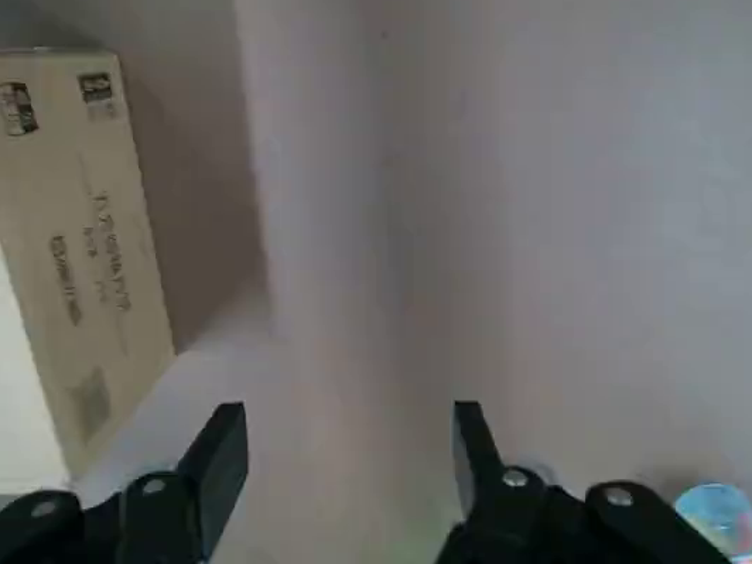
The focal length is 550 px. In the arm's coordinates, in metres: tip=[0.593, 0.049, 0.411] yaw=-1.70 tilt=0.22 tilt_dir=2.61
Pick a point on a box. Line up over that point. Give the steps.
Box: pixel (43, 253)
Spot straight below the gripper: (411, 154)
Offset right in the image ≈ -0.277 m
Offset up in the image ≈ -0.047 m
Image right, in the arm's axes = (cos(yaw), sin(yaw)) = (cos(-1.70), sin(-1.70)) = (-0.129, -0.992)
Image up, in the arm's axes = (-sin(yaw), cos(yaw)) = (0.992, -0.129)
Move = offset right · image right + offset up · image up = -0.277 · (-0.129, -0.992) + (-0.047) · (0.992, -0.129) = (-0.011, 0.281) m
New position = tip + move = (0.593, 0.049) + (-0.011, 0.281) = (0.582, 0.330) m
Length of the move = √((-0.011)² + 0.281²) = 0.281 m
Lined up to begin with (within 0.02 m)? 0.281 ≥ 0.02, so no
